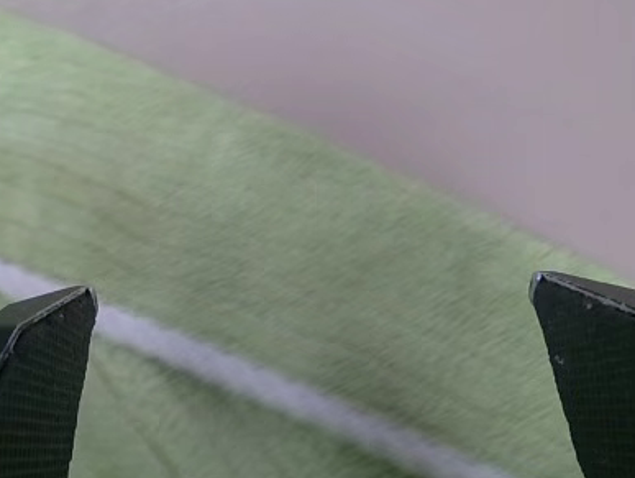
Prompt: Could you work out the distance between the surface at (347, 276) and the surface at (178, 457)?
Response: About 0.065 m

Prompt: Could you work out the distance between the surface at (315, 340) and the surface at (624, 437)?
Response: About 0.094 m

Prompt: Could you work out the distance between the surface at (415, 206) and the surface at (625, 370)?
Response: About 0.118 m

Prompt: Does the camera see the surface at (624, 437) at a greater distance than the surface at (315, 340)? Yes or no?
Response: No

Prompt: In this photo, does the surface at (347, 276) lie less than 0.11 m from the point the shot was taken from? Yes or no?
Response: No

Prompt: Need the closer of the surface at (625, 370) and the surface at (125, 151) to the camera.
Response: The surface at (625, 370)

